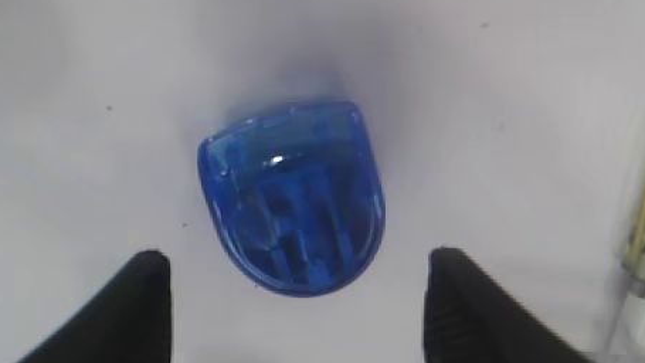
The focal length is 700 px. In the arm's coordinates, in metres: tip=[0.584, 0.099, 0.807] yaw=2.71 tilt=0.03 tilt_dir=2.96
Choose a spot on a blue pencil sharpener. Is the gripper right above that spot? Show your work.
Blue pencil sharpener: pixel (291, 185)
Going straight down, the gripper lands at: (295, 223)
Gap right in the image ≈ -0.001 m
Gap up in the image ≈ 0.009 m
Image right, in the arm's axes = (cos(yaw), sin(yaw)) = (cos(2.71), sin(2.71)) = (-0.908, 0.418)
Image up, in the arm's axes = (-sin(yaw), cos(yaw)) = (-0.418, -0.908)
Move = gap right × image right + gap up × image up = -0.001 × (-0.908, 0.418) + 0.009 × (-0.418, -0.908) = (-0.003, -0.009) m
Target = tip + move = (0.584, 0.099) + (-0.003, -0.009) = (0.581, 0.090) m
Distance to move = √((-0.003)² + (-0.009)²) = 0.009 m
Lined up (within 0.02 m)? 0.009 < 0.02, so yes
